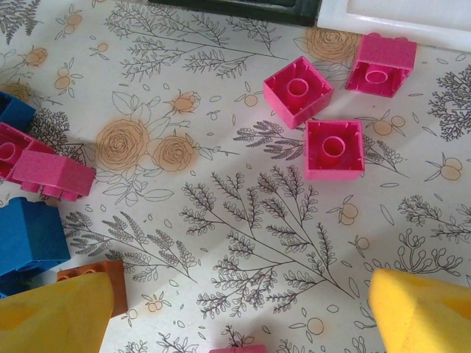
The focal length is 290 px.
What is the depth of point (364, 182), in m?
0.179
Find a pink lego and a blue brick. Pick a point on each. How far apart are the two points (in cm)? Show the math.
Pink lego: at (296, 92), depth ≈ 18.5 cm
Blue brick: at (17, 114), depth ≈ 20.3 cm
Offset in the image plane ≈ 19.6 cm
Depth offset = 20.3 − 18.5 = 1.8 cm
Straight-line distance = √(offset in the image plane² + depth offset²) = √(19.6² + 1.8²) = 19.7 cm
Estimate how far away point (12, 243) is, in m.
0.161
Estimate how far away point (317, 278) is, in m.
0.168
